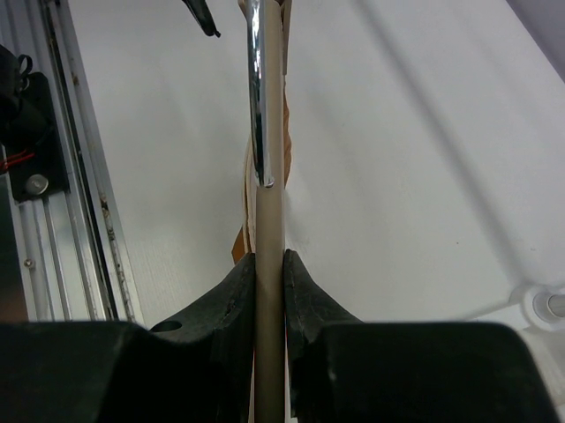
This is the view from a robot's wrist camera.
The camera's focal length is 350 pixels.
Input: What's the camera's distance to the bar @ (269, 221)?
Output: 128 mm
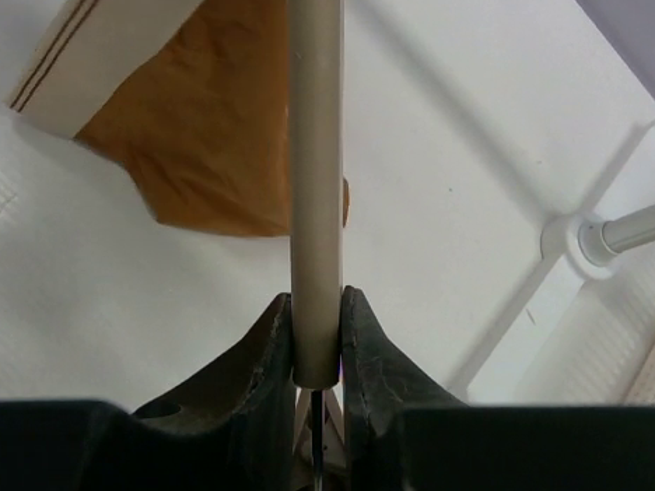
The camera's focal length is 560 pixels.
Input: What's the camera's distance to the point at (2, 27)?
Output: 296 mm
